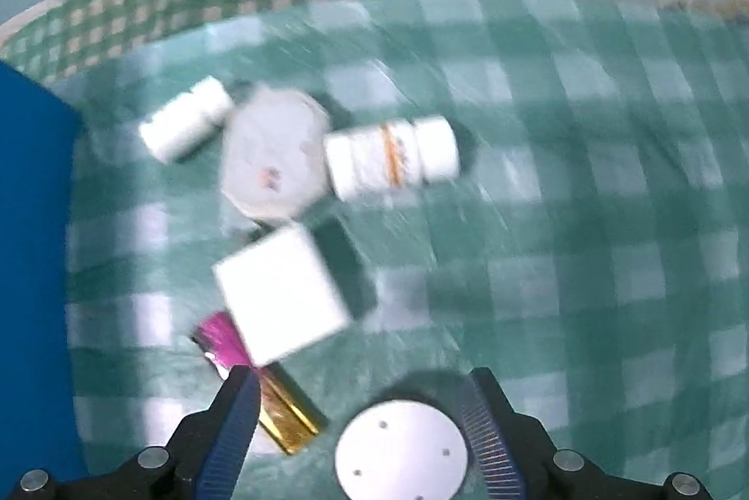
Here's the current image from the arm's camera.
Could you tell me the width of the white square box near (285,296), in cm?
4.9 cm, roughly.
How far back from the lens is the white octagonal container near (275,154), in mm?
Approximately 196 mm.
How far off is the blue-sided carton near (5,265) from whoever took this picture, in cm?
Roughly 16.6 cm.
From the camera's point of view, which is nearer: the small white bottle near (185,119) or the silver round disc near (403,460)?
Closer: the silver round disc
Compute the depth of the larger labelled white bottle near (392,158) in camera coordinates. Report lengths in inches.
7.1 in or so.
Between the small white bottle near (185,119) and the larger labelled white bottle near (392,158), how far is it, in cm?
They're about 11.0 cm apart.
